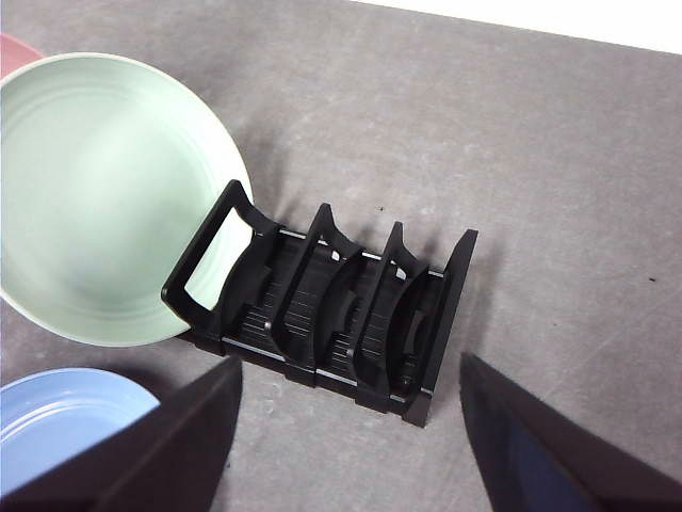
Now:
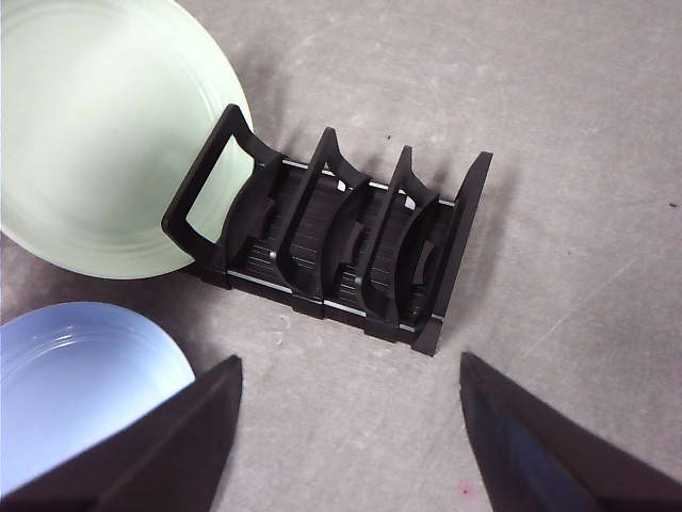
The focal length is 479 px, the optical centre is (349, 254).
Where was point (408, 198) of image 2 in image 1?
[399, 269]
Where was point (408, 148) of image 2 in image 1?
[399, 224]
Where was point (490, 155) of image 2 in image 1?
[476, 231]
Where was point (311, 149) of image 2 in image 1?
[308, 220]
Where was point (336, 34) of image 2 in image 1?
[333, 112]
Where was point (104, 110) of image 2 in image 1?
[112, 183]
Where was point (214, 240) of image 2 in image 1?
[211, 307]
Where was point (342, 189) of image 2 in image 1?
[336, 258]
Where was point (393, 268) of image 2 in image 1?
[384, 338]
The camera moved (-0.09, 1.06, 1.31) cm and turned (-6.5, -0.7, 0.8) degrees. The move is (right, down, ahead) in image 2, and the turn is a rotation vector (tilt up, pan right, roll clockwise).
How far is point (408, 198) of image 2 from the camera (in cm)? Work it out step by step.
Match in image 1: (399, 269)
Lens distortion: small
Without the rotation = (399, 269) rotated by (6.5, 0.7, -0.8) degrees = (405, 214)
Shift in y = 214 - 198 = 16 px
Pixels from centre = 214 - 254 = -40 px
Depth = (focal length * move down - pixels from centre * move ahead) / shift = (479 * 1.06 - (-40) * 1.31) / 16 = (507.74 - (-52.4)) / 16 = 560.14 / 16 = 35.0 cm
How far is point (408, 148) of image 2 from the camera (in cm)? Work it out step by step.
Match in image 1: (399, 224)
Lens distortion: small
Without the rotation = (399, 224) rotated by (6.5, 0.7, -0.8) degrees = (405, 168)
Shift in y = 168 - 148 = 20 px
Pixels from centre = 168 - 254 = -86 px
Depth = (focal length * move down - pixels from centre * move ahead) / shift = (479 * 1.06 - (-86) * 1.31) / 20 = (507.74 - (-112.66)) / 20 = 620.4 / 20 = 31.0 cm
